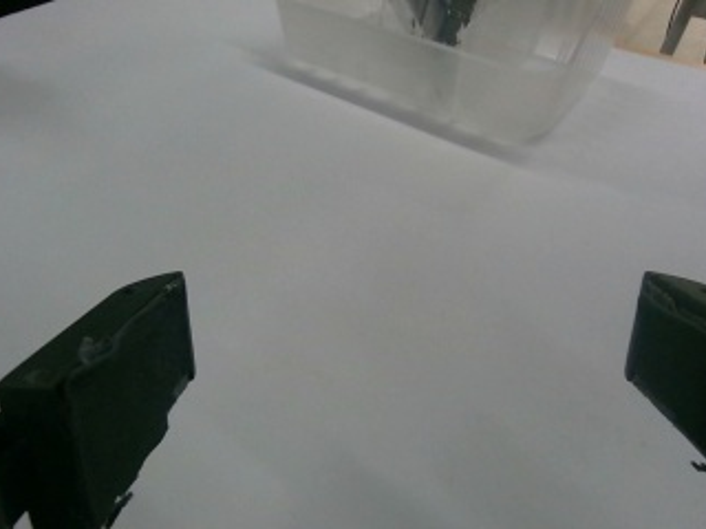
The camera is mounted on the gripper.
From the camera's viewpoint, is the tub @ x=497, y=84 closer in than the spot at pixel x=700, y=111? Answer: yes
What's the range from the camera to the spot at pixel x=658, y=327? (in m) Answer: approximately 0.082 m
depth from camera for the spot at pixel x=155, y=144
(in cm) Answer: approximately 31.2 cm
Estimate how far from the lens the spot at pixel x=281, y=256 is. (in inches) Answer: approximately 9.6 in
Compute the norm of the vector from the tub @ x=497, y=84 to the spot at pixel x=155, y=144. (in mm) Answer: approximately 215 mm
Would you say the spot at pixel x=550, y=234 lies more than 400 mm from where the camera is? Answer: no
